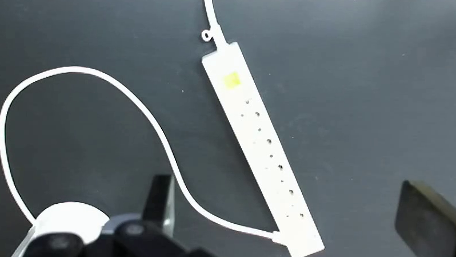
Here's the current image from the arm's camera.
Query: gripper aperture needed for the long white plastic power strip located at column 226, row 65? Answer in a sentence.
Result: To fit around the long white plastic power strip located at column 226, row 65, the fingers should spread 5.1cm.
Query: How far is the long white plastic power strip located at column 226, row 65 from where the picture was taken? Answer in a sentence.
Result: The distance from the camera to the long white plastic power strip located at column 226, row 65 is 53.2cm.
